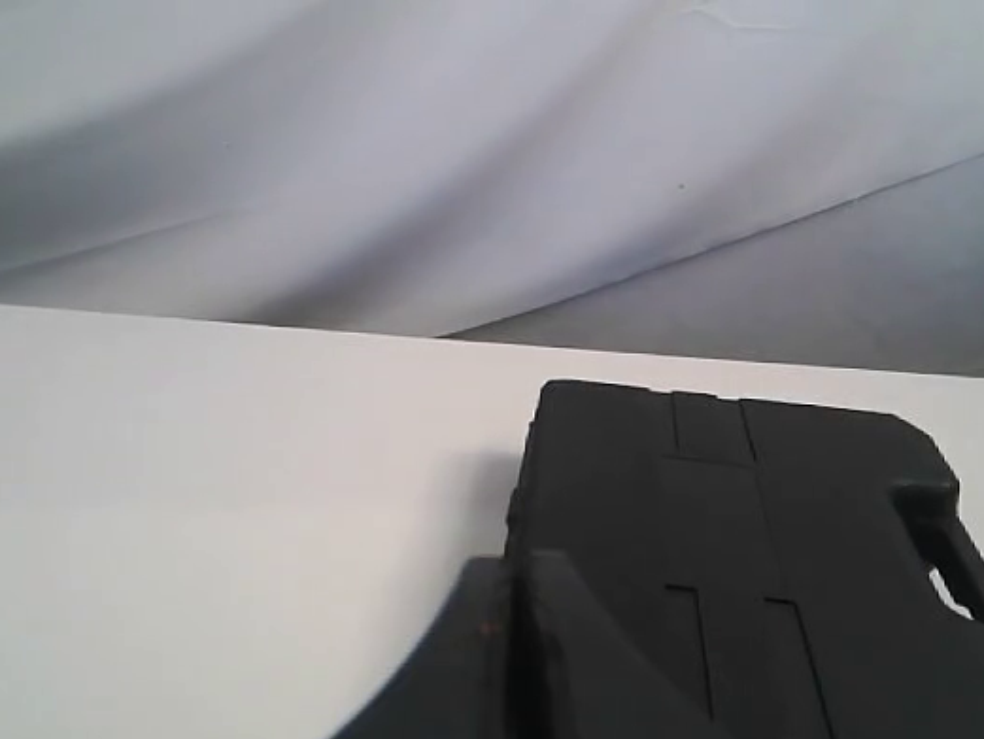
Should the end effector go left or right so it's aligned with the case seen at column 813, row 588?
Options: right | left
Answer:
right
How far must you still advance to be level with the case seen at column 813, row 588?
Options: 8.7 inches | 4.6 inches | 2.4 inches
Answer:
8.7 inches
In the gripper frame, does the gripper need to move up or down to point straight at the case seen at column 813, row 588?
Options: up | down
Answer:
down
